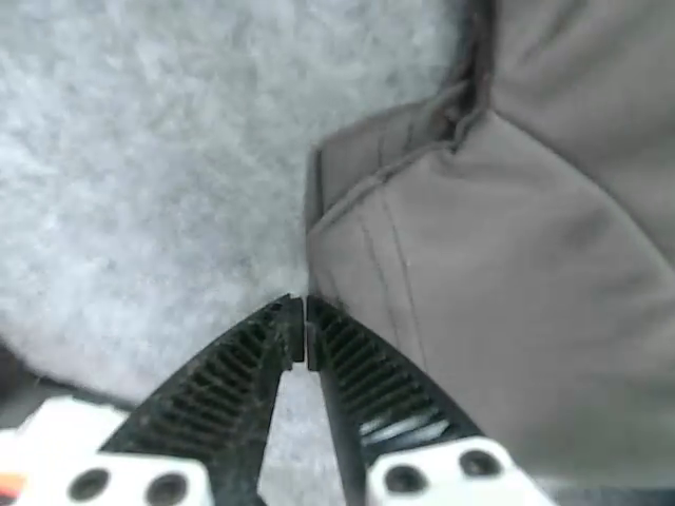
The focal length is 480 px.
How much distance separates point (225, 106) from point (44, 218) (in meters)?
0.055

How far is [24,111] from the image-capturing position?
103mm

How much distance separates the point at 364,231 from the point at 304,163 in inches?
0.91

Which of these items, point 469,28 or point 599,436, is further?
point 599,436

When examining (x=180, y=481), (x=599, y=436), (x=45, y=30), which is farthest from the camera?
(x=599, y=436)

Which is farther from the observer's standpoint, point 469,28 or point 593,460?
point 593,460

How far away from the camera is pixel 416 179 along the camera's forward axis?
0.365ft

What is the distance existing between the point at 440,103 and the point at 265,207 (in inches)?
1.79

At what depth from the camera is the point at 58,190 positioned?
0.113 metres

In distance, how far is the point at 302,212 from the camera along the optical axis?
4.49 inches

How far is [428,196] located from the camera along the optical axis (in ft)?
0.372

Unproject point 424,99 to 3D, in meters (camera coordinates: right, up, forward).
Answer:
(0.019, 0.030, 0.099)

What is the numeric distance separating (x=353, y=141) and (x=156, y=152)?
0.044 metres

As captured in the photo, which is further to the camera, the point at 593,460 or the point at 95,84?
the point at 593,460

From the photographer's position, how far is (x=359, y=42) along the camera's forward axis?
93 millimetres

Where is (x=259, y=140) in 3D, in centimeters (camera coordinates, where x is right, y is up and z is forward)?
(-1.6, 2.3, 10.4)

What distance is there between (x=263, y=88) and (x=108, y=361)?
9.5 centimetres

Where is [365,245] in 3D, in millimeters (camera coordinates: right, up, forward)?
(8, 0, 120)

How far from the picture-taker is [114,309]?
13.1cm

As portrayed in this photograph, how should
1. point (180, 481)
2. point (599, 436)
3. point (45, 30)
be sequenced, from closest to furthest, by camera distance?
point (180, 481) → point (45, 30) → point (599, 436)

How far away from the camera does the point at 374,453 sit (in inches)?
3.22

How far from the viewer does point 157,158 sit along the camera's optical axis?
10.8 centimetres

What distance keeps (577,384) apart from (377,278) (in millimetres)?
66
